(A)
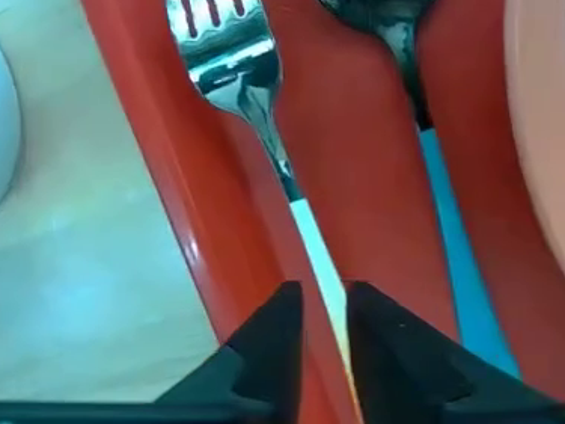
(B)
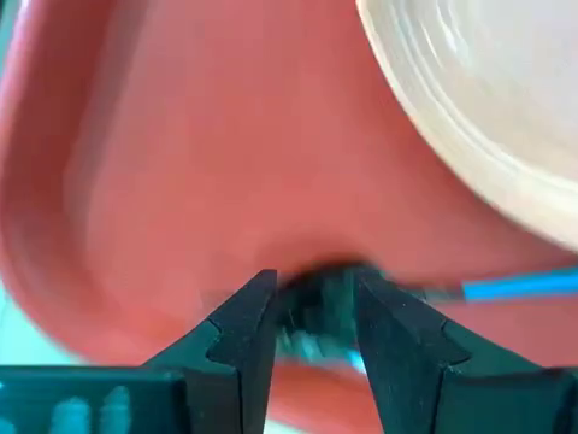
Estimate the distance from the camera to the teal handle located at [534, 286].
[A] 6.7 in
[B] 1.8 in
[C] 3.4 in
[A]
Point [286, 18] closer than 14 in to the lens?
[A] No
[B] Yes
[B]
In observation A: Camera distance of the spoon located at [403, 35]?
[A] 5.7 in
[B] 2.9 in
[A]
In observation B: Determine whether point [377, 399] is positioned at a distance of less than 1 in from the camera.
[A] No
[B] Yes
[A]
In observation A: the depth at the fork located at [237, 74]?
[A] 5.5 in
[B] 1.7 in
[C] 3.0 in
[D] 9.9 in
[A]
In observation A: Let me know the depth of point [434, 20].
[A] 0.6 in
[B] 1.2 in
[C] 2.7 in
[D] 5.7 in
[D]
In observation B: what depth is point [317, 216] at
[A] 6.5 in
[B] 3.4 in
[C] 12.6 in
[A]
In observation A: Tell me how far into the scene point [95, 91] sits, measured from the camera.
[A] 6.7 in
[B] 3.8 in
[A]
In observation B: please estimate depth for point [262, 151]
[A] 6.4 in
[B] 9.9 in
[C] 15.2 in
[A]
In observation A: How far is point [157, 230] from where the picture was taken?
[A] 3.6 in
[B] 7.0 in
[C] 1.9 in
[B]
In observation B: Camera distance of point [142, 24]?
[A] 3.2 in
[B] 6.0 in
[B]
